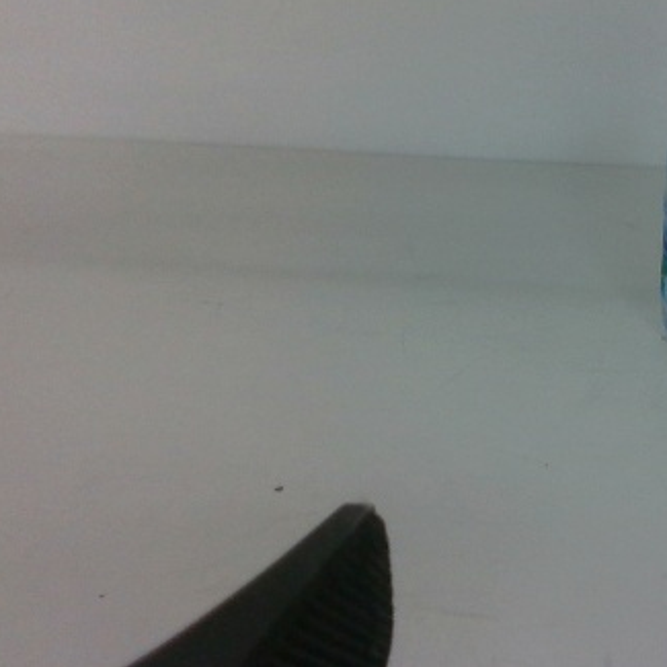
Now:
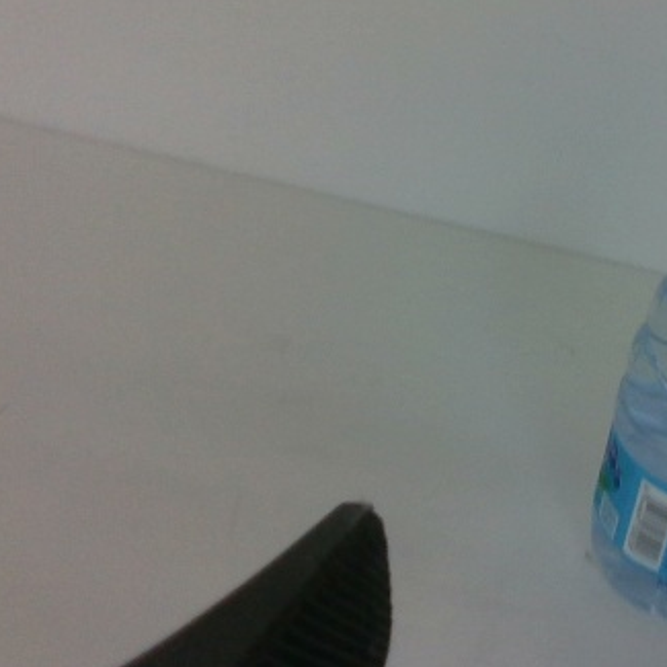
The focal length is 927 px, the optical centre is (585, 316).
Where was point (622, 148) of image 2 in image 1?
[647, 63]
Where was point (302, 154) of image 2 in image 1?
[393, 118]
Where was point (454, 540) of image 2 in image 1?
[562, 339]
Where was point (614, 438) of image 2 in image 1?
[666, 229]
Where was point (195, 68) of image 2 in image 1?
[301, 62]
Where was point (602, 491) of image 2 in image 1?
[664, 277]
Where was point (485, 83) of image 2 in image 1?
[529, 29]
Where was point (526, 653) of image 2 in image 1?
[627, 391]
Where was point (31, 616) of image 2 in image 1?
[279, 405]
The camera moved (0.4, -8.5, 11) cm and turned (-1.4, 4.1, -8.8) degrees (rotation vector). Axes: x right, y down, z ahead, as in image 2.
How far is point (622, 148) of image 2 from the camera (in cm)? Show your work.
Match in image 1: (647, 63)
Lens distortion: small
With the camera's turn undone = (647, 63) rotated by (1.4, -4.1, 8.8) degrees = (621, 47)
Disparity in y = 47 − 148 = -101 px
Pixels from centre = 47 − 316 = -269 px
Depth = (focal length × move down − pixels from centre × move ahead) ÷ disparity = (927 × (-8.5) − (-269) × 11) ÷ (-101) = (-7879.5 − (-2959)) ÷ (-101) = -4920.5 ÷ (-101) = 48.7 cm
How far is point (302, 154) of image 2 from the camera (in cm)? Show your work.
Match in image 1: (393, 118)
Lens distortion: small
With the camera's turn undone = (393, 118) rotated by (1.4, -4.1, 8.8) degrees = (357, 58)
Disparity in y = 58 − 154 = -96 px
Pixels from centre = 58 − 316 = -258 px
Depth = (focal length × move down − pixels from centre × move ahead) ÷ disparity = (927 × (-8.5) − (-258) × 11) ÷ (-96) = (-7879.5 − (-2838)) ÷ (-96) = -5041.5 ÷ (-96) = 52.5 cm
